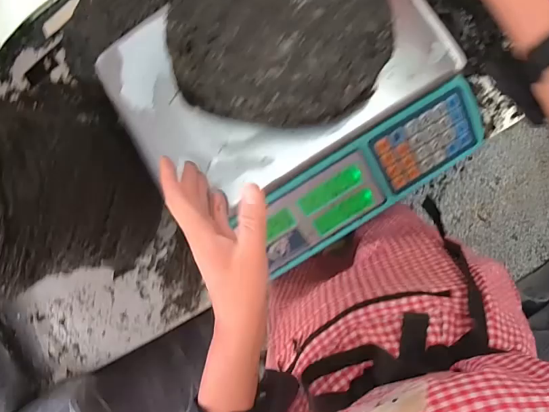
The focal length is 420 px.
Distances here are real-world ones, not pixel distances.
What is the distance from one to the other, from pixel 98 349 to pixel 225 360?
49.9 cm

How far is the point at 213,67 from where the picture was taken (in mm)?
327

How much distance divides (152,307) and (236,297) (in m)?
0.417

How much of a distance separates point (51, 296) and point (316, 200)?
563mm

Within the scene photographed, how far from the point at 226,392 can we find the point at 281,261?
0.614ft

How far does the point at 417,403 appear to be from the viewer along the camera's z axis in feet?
0.713

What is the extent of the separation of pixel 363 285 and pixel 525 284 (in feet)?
3.449

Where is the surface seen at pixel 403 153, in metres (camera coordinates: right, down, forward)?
(0.136, -0.056, 0.424)

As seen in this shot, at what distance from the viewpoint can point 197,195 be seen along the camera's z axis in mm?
380

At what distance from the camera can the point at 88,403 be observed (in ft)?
2.071

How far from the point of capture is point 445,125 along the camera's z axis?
0.415 meters

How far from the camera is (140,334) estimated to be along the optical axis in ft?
2.219

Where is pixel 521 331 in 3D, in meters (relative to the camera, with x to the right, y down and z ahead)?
(0.249, 0.127, 0.356)

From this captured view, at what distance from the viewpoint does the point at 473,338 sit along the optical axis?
322mm

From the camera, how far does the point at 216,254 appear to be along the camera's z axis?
0.312 metres

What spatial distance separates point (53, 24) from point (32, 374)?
69.4 cm

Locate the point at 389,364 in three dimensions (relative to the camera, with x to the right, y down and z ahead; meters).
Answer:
(0.092, 0.129, 0.312)

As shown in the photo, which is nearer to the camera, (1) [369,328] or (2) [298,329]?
(1) [369,328]

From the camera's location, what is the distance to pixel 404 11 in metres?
0.379
